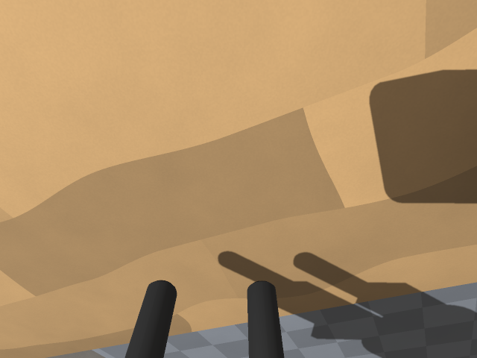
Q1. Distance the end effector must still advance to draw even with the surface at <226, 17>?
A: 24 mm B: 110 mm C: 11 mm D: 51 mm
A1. A

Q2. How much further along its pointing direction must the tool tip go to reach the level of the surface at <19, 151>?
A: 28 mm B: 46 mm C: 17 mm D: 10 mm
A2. A

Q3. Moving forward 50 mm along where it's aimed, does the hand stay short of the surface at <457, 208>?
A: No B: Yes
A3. A

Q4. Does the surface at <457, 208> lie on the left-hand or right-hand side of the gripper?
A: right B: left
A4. A

